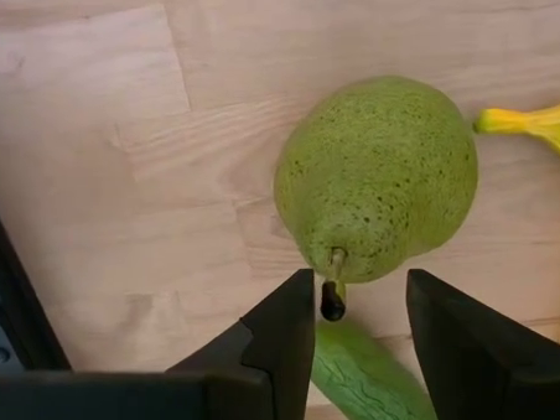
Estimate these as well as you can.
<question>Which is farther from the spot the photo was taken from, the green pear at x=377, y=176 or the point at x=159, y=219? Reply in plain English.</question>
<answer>My answer is the point at x=159, y=219.</answer>
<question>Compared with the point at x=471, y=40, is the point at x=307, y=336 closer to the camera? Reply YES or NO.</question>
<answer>YES</answer>
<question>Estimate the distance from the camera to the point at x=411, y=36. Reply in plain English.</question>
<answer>It's roughly 6.7 in from the lens.</answer>
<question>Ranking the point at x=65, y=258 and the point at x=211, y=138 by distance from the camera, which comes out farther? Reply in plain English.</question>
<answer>The point at x=65, y=258 lies farther out.</answer>
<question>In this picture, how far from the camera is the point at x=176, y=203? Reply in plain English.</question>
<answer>It's 8.4 in away.</answer>
